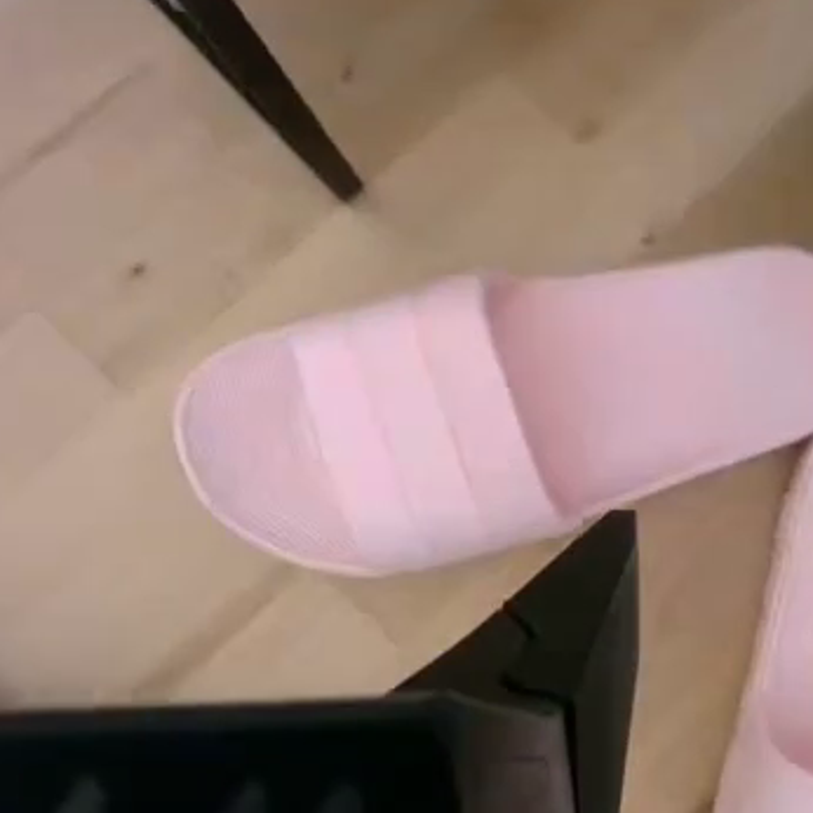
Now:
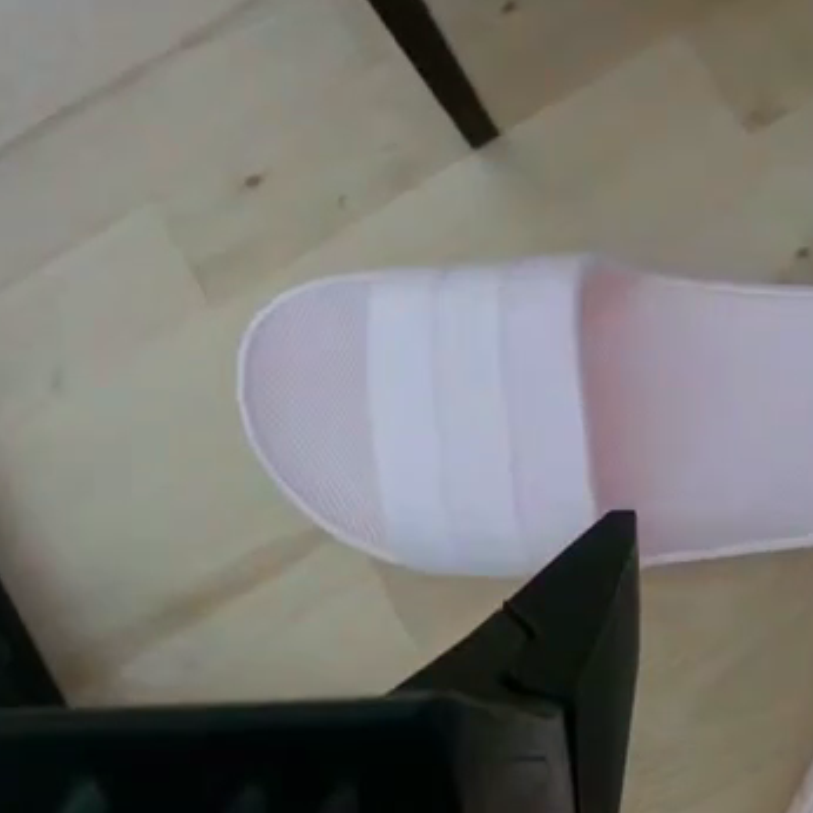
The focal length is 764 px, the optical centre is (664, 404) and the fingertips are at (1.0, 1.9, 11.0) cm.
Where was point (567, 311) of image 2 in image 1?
[479, 323]
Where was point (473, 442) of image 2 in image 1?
[423, 450]
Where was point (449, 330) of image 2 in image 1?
[379, 360]
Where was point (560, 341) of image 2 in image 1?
[478, 347]
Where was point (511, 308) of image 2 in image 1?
[429, 331]
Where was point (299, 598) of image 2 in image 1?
[277, 635]
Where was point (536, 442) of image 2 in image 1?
[479, 437]
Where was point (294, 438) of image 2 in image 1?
[244, 492]
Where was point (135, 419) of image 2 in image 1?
[72, 516]
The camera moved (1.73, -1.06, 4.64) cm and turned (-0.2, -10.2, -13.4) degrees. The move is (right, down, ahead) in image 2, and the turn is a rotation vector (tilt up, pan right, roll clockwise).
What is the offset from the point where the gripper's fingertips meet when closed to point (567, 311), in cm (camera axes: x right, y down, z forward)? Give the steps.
Same point in image 1: (479, 323)
Lens distortion: small
Corrected for the turn = (479, 323) rotated by (0.2, 10.2, 13.4) degrees = (641, 298)
Shift in x = 641 - 567 = 74 px
Pixels from centre = 641 - 664 = -23 px
Depth = (focal length * move right - pixels from centre * move ahead) / shift = (764 * 1.73 - (-23) * 4.64) / 74 = (1321.72 - (-106.72)) / 74 = 1428.44 / 74 = 19.3 cm
Right of the camera = (x - centre x) * depth / focal length = (567 - 664) * 19.3 / 764 = -2.5 cm
Down from the camera = (y - centre y) * depth / focal length = (311 - 404) * 19.3 / 764 = -2.3 cm
Offset = (right, down, depth) - fingertips = (-2.5, -2.3, 19.3) - (1.0, 1.9, 11.0) = (-3.5, -4.2, 8.3) cm
Between the fingers? no
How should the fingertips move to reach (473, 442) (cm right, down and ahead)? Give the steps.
Same point in image 1: (423, 450)
Lens distortion: small
Corrected for the turn = (423, 450) rotated by (0.2, 10.2, 13.4) degrees = (561, 406)
Shift in x = 561 - 473 = 88 px
Pixels from centre = 561 - 664 = -103 px
Depth = (focal length * move right - pixels from centre * move ahead) / shift = (764 * 1.73 - (-103) * 4.64) / 88 = (1321.72 - (-477.92)) / 88 = 1799.64 / 88 = 20.5 cm
Right of the camera = (x - centre x) * depth / focal length = (473 - 664) * 20.5 / 764 = -5.1 cm
Down from the camera = (y - centre y) * depth / focal length = (442 - 404) * 20.5 / 764 = 1.0 cm
Offset = (right, down, depth) - fingertips = (-5.1, 1.0, 20.5) - (1.0, 1.9, 11.0) = (-6.1, -0.9, 9.5) cm
Between the fingers? no
